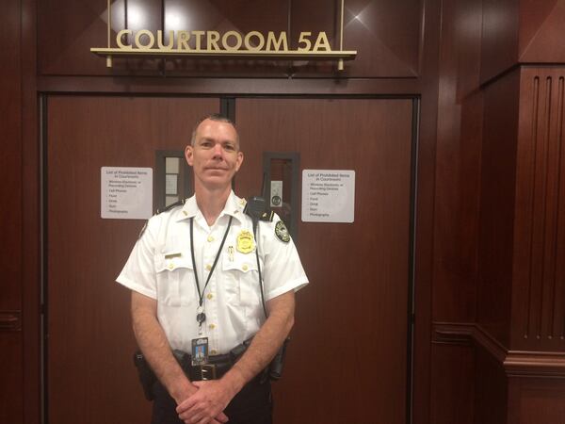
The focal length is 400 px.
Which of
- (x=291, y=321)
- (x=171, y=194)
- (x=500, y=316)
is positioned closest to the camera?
(x=291, y=321)

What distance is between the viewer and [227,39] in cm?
212

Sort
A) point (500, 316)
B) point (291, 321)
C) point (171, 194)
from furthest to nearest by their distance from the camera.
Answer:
point (171, 194)
point (500, 316)
point (291, 321)

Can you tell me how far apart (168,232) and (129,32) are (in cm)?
121

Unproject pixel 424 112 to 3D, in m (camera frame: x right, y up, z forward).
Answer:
(0.75, 0.53, 2.15)

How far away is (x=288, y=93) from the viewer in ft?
7.11

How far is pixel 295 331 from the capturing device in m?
2.26

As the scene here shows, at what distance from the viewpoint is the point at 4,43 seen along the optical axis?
2154 mm

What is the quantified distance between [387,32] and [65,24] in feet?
5.67

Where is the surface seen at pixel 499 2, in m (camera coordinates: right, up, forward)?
(1.01, 0.98, 1.89)

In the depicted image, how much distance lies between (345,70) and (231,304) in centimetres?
138

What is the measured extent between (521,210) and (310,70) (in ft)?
4.02

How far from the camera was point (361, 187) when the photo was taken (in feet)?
7.31

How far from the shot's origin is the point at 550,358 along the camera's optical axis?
1743mm

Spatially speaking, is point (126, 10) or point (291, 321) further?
point (126, 10)

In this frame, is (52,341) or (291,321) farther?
(52,341)

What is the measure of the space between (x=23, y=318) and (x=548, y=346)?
2.63 meters

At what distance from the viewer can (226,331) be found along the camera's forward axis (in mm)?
1507

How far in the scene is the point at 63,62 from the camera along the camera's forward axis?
2184 mm

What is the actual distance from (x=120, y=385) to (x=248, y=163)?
145 centimetres

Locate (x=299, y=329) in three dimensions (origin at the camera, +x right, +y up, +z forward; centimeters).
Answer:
(10, -65, 225)

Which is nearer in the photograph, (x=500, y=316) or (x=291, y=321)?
(x=291, y=321)

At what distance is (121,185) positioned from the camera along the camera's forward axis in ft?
7.35
